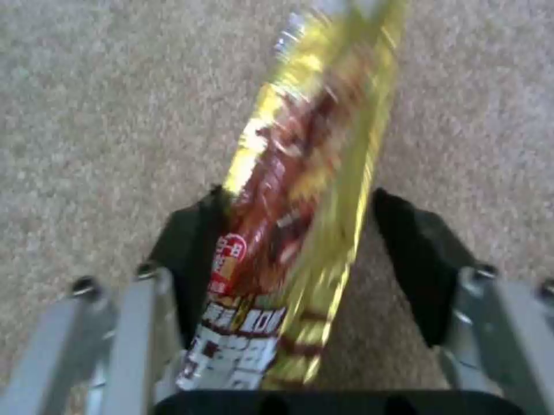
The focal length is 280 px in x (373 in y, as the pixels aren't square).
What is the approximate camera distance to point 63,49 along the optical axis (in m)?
0.15

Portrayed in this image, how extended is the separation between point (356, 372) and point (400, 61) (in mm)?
127

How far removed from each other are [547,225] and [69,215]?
22.0 centimetres

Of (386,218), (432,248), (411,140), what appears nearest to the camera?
(432,248)

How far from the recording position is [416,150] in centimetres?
14.3

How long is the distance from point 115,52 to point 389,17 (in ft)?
0.48

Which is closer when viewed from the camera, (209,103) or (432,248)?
(432,248)

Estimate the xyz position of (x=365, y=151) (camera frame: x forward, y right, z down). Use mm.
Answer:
(135, 42, -20)

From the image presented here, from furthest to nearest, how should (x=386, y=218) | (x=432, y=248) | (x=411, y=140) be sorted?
(x=411, y=140), (x=386, y=218), (x=432, y=248)

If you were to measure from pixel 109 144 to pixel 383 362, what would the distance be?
0.486 feet

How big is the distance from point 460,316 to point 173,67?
0.15 m

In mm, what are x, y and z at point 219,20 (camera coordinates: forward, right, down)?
(161, -34, -81)

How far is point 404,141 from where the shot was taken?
0.14 m

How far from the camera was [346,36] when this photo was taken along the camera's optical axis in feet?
0.45

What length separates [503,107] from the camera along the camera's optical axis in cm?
14.7

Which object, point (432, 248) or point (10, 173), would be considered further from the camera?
point (10, 173)

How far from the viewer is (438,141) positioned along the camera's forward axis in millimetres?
144

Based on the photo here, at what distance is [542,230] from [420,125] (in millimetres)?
65

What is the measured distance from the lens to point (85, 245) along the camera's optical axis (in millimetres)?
122

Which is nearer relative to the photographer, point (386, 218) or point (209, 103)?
point (386, 218)

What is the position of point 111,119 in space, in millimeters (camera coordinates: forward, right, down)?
(140, -84, -33)

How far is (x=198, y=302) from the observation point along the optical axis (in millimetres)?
93

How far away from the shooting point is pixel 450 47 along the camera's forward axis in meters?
0.16
